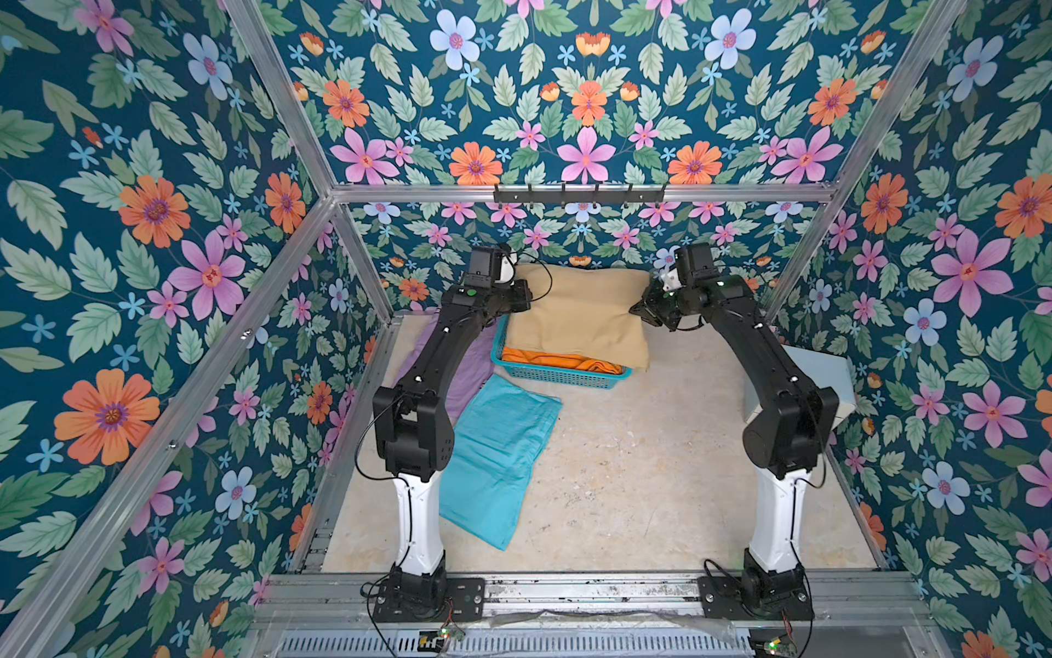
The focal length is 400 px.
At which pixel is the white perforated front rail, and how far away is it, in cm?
(536, 643), 71.3 cm
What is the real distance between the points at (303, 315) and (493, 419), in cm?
48.6
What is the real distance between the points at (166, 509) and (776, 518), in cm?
90.3
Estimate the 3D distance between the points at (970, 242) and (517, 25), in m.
0.855
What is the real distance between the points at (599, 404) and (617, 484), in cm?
21.4
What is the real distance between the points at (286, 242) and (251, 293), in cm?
15.7
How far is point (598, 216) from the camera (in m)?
1.024
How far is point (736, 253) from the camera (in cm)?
111.0
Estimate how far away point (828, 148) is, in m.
0.882
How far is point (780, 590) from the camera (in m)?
0.651
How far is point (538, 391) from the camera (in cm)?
105.1
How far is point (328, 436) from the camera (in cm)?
98.2
